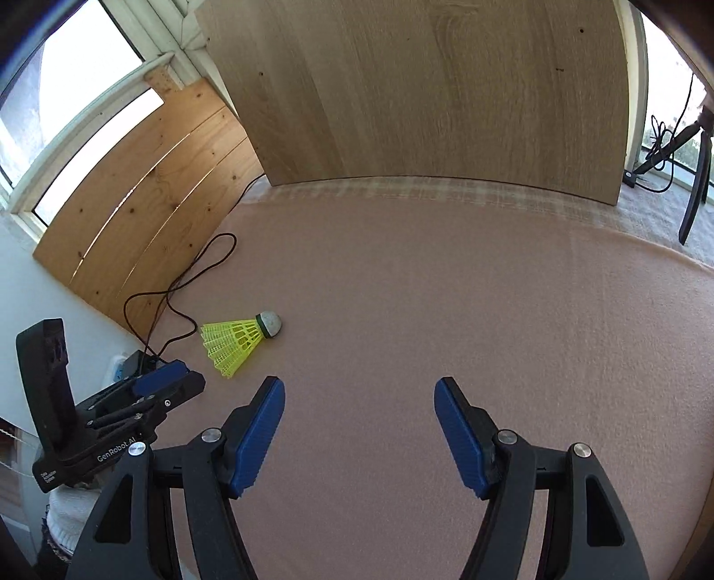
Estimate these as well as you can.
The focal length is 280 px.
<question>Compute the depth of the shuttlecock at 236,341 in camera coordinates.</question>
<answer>25cm.</answer>
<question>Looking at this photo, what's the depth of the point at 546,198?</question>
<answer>24cm.</answer>
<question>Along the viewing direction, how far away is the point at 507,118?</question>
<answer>21cm.</answer>
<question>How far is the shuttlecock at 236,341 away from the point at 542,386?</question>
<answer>27cm.</answer>
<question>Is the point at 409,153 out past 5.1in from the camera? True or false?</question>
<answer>True.</answer>
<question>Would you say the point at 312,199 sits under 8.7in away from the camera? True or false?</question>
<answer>False.</answer>
